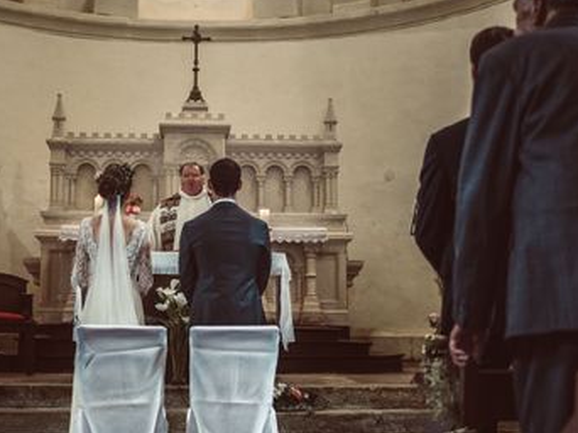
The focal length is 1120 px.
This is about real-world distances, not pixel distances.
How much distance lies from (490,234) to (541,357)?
31 cm

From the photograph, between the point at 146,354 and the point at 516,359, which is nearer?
the point at 516,359

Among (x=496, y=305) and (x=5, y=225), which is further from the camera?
(x=5, y=225)

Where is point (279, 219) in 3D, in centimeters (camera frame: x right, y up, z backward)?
(-9, -2, -1109)

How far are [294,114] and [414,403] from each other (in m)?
6.59

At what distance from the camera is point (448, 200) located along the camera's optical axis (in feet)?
12.3

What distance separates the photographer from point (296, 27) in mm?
14247

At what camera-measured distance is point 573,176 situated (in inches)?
104

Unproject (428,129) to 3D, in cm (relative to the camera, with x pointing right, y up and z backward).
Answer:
(168, 105, -1356)

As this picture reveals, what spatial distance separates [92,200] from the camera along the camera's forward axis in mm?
11412

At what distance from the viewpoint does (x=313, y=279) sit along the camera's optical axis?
10.7 m

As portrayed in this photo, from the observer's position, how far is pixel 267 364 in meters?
5.49

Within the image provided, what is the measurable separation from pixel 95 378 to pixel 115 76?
9172mm

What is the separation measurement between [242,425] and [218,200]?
1183 millimetres

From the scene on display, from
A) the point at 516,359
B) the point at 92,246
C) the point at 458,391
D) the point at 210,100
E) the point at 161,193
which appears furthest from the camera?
the point at 210,100

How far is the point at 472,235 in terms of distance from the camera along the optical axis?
8.91 feet

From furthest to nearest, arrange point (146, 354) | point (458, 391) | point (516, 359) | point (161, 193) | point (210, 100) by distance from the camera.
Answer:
1. point (210, 100)
2. point (161, 193)
3. point (146, 354)
4. point (458, 391)
5. point (516, 359)

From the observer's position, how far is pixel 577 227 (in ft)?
8.61

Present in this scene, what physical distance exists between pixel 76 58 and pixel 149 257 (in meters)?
7.75

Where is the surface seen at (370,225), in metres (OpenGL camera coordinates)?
(0.99, -0.11, -13.65)

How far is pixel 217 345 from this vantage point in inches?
215

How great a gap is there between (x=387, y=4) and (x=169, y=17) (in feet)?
9.51

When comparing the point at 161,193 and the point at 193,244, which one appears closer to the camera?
the point at 193,244
